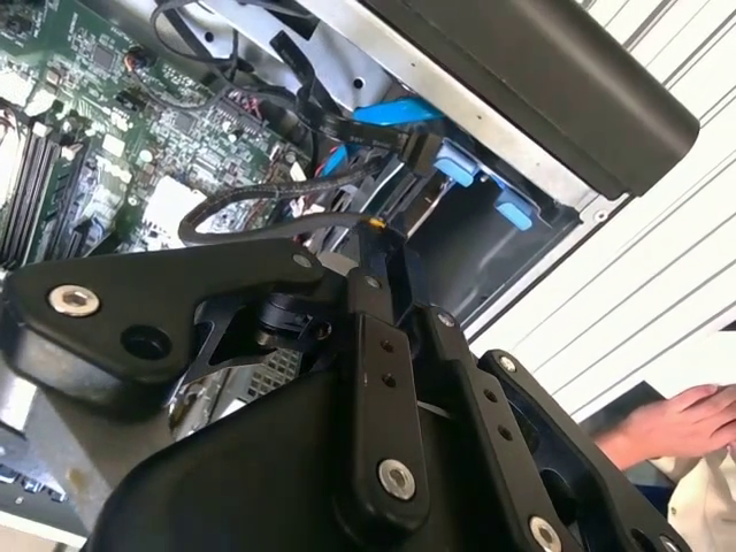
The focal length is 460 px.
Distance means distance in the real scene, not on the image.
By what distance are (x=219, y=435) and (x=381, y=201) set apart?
0.478 ft

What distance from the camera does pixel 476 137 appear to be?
0.157 meters

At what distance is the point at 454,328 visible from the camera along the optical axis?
12.7cm

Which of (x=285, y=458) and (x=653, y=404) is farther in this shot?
(x=653, y=404)

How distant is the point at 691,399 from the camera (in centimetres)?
58.3

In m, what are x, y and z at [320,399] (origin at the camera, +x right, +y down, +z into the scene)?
(-0.008, 0.023, 0.084)

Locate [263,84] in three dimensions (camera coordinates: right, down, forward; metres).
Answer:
(-0.067, -0.123, 0.295)

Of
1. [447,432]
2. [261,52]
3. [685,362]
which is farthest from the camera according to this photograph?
[685,362]

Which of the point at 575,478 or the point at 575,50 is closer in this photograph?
the point at 575,478

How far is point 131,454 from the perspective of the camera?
0.066m

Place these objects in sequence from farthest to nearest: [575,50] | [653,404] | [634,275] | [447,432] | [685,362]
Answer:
[653,404], [685,362], [634,275], [575,50], [447,432]

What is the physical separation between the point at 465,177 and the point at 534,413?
0.096m

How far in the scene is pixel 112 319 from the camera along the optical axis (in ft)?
0.232

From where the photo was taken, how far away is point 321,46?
0.208 metres

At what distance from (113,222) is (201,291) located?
1.050ft

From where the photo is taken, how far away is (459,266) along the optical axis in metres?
0.247

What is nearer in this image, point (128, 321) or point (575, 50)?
point (128, 321)

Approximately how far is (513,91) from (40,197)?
1.125 ft

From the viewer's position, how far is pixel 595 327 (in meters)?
0.402

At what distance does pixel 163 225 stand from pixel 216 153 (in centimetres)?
7.5

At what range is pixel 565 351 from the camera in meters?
0.420

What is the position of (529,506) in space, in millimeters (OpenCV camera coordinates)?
(26, 37, 72)

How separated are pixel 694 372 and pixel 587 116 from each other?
0.561m
